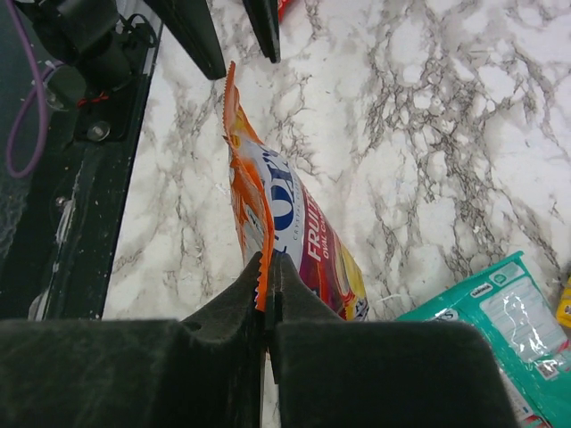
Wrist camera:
the depth at the spot at pixel column 552, row 325?

11.8 in

Distance of the spot at pixel column 160, row 153 from the lens?

17.2 in

Distance of the spot at pixel column 304, row 248 from the lens?

6.5 in

